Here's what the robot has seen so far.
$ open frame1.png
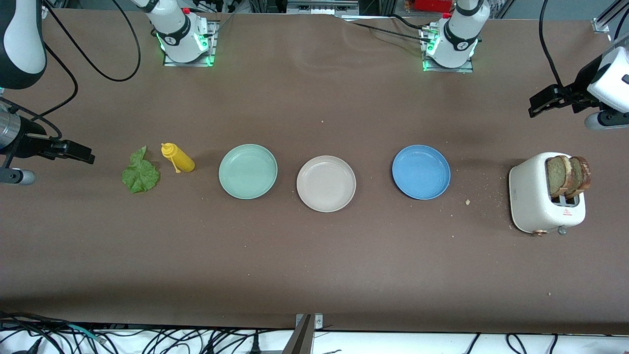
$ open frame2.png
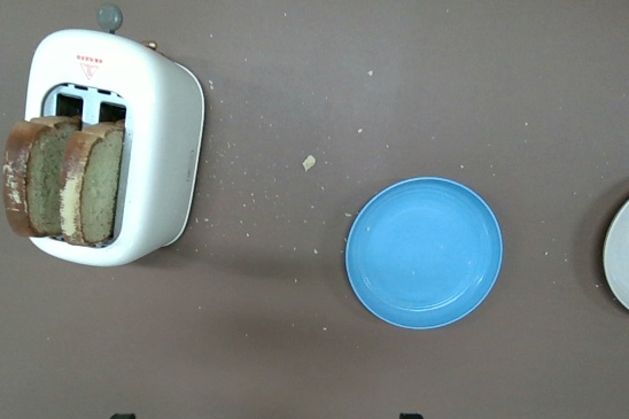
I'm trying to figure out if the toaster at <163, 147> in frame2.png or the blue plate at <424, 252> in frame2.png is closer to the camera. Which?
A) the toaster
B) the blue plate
A
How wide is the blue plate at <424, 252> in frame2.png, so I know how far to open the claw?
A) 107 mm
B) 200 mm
B
